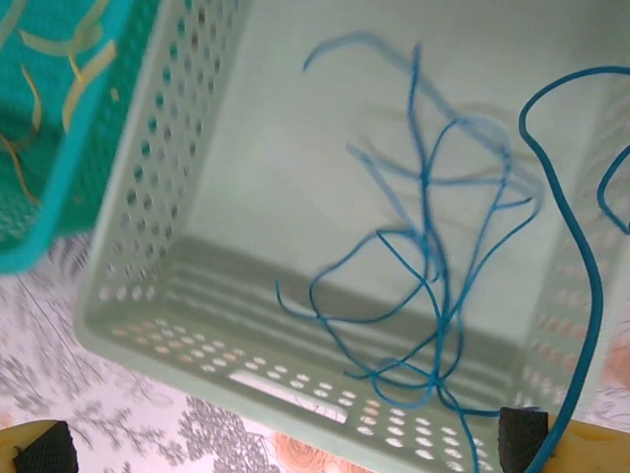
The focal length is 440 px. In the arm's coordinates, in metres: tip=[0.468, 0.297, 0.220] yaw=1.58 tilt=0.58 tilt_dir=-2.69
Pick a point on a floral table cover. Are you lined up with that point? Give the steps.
Floral table cover: at (176, 469)
Spot straight below the gripper: (368, 348)
Error right in the picture ≈ -0.142 m
Error up in the picture ≈ -0.090 m
Picture right, in the arm's axes = (cos(yaw), sin(yaw)) = (cos(1.58), sin(1.58)) = (-0.009, 1.000)
Picture up, in the arm's axes = (-sin(yaw), cos(yaw)) = (-1.000, -0.009)
Move = error right · picture right + error up · picture up = -0.142 · (-0.009, 1.000) + (-0.090) · (-1.000, -0.009) = (0.091, -0.141) m
New position = tip + move = (0.468, 0.297) + (0.091, -0.141) = (0.559, 0.156) m
Length of the move = √(0.091² + (-0.141)²) = 0.168 m
Lined up (within 0.02 m)? 0.168 ≥ 0.02, so no
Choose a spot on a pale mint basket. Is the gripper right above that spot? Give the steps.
Pale mint basket: at (179, 306)
Spot straight below the gripper: (368, 348)
Error right in the picture ≈ -0.135 m
Error up in the picture ≈ 0.028 m
Picture right, in the arm's axes = (cos(yaw), sin(yaw)) = (cos(1.58), sin(1.58)) = (-0.009, 1.000)
Picture up, in the arm's axes = (-sin(yaw), cos(yaw)) = (-1.000, -0.009)
Move = error right · picture right + error up · picture up = -0.135 · (-0.009, 1.000) + 0.028 · (-1.000, -0.009) = (-0.027, -0.135) m
New position = tip + move = (0.468, 0.297) + (-0.027, -0.135) = (0.441, 0.162) m
Length of the move = √((-0.027)² + (-0.135)²) = 0.138 m
Lined up (within 0.02 m)? 0.138 ≥ 0.02, so no
